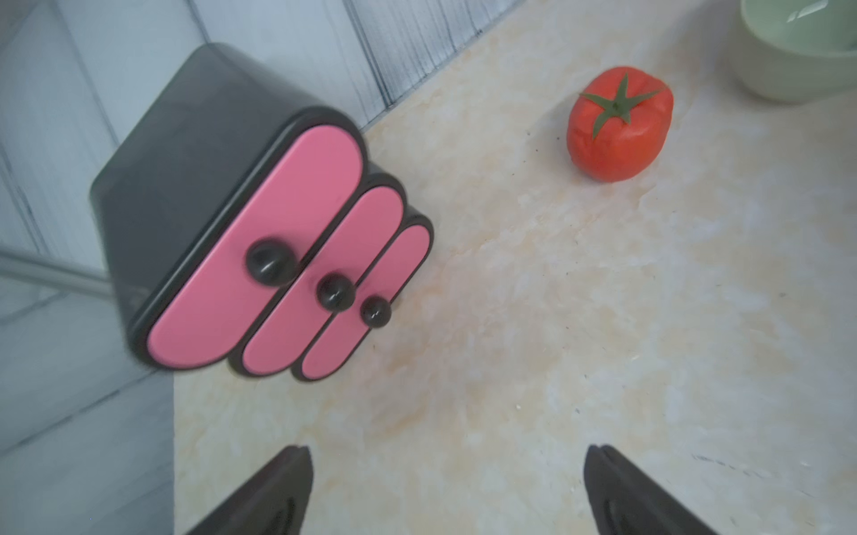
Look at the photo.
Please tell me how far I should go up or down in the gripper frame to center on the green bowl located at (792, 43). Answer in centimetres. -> 12.9 centimetres up.
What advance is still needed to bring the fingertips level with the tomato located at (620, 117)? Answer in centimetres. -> Approx. 18.1 centimetres.
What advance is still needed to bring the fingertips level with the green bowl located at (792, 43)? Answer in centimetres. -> Approx. 17.2 centimetres.
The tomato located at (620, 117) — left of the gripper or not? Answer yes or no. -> No.
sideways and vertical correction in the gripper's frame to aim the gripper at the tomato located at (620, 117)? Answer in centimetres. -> 13.3 centimetres right, 8.9 centimetres up.
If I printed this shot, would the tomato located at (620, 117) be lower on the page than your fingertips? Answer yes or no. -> No.
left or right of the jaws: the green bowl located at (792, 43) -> Right.
